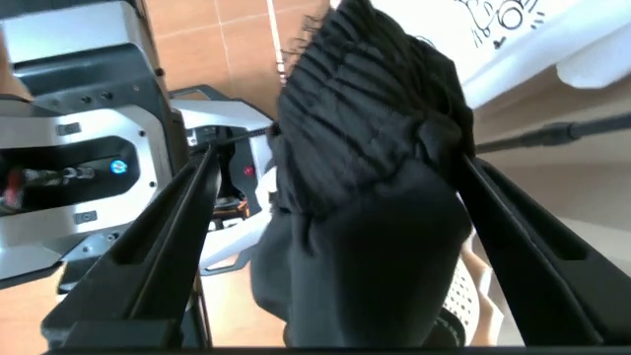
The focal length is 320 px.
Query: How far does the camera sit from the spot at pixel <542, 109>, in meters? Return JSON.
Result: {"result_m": 0.796}
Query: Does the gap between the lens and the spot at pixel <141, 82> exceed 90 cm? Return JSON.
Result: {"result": false}
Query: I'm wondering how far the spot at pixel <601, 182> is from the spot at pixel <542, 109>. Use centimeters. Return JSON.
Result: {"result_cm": 21.9}
